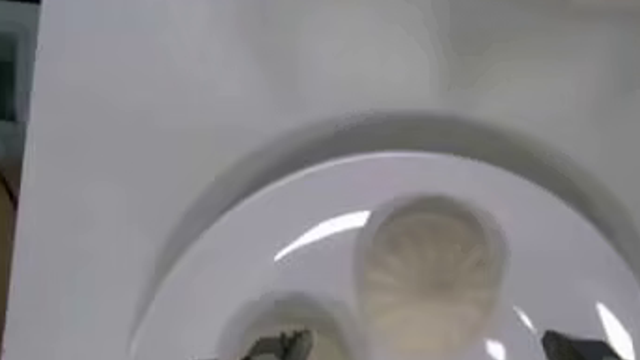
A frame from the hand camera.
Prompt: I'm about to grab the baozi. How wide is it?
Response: ~8.4cm.

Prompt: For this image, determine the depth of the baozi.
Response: ~35.0cm.

